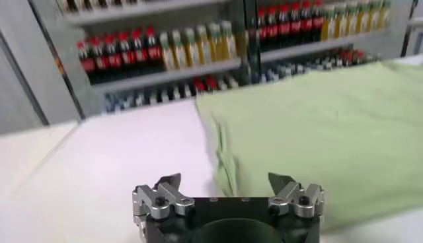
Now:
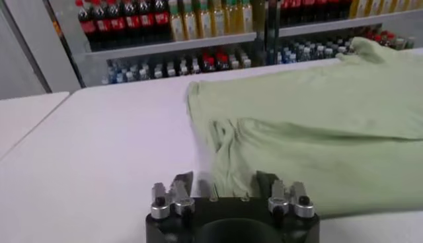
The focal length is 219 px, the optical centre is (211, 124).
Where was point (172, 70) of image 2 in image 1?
[166, 97]
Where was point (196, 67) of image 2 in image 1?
[188, 93]
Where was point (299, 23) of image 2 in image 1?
[278, 48]
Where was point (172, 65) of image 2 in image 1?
[166, 92]
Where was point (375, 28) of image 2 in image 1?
[348, 48]
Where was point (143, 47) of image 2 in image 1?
[138, 79]
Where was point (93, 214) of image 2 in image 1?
[113, 212]
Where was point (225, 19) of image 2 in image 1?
[212, 49]
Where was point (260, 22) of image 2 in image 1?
[242, 50]
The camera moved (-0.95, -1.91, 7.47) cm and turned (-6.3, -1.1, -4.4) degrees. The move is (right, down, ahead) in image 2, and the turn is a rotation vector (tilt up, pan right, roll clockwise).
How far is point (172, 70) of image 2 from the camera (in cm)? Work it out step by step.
Same point in image 1: (166, 97)
Lens distortion: small
Corrected for the turn = (166, 97) rotated by (6.3, 1.1, 4.4) degrees = (173, 69)
Shift in x = 173 - 172 = 1 px, too small to triangulate
Depth by eye ≈ 122.8 cm
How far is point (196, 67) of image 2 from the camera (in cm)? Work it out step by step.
Same point in image 1: (188, 93)
Lens distortion: small
Corrected for the turn = (188, 93) rotated by (6.3, 1.1, 4.4) degrees = (195, 66)
Shift in x = 195 - 196 = -1 px, too small to triangulate
Depth by eye ≈ 123.3 cm
